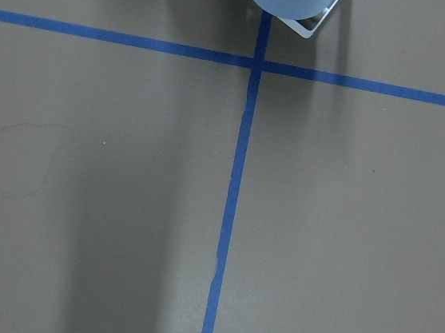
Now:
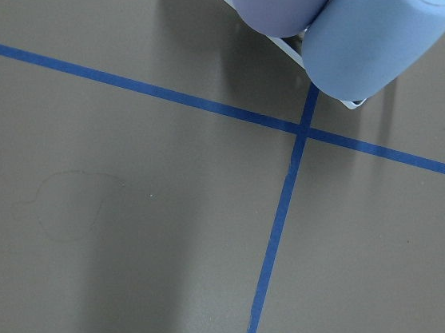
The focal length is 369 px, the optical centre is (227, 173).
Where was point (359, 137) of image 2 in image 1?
[316, 67]
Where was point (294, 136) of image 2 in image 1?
[248, 70]
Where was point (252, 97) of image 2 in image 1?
[202, 33]
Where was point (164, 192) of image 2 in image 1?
[118, 139]
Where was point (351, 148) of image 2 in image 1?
[307, 79]
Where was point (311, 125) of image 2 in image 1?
[266, 58]
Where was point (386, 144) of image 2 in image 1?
[345, 72]
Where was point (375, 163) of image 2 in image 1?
[335, 92]
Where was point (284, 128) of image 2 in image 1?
[238, 63]
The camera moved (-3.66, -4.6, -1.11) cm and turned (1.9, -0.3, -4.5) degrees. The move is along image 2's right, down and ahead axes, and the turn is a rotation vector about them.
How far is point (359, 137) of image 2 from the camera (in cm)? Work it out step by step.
Same point in image 1: (316, 67)
Lens distortion: small
With the camera's turn undone = (316, 67) rotated by (-1.9, 0.3, 4.5) degrees = (325, 87)
Shift in y = 87 - 137 = -50 px
Pixels from centre = 87 - 173 = -86 px
Depth = (focal length * move down - pixels from centre * move ahead) / shift = (369 * (-4.6) - (-86) * (-1.11)) / (-50) = (-1697.4 - 95.46) / (-50) = -1792.86 / (-50) = 35.9 cm
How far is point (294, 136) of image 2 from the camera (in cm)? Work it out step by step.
Same point in image 1: (248, 70)
Lens distortion: small
With the camera's turn undone = (248, 70) rotated by (-1.9, 0.3, 4.5) degrees = (257, 85)
Shift in y = 85 - 136 = -51 px
Pixels from centre = 85 - 173 = -88 px
Depth = (focal length * move down - pixels from centre * move ahead) / shift = (369 * (-4.6) - (-88) * (-1.11)) / (-51) = (-1697.4 - 97.68) / (-51) = -1795.08 / (-51) = 35.2 cm
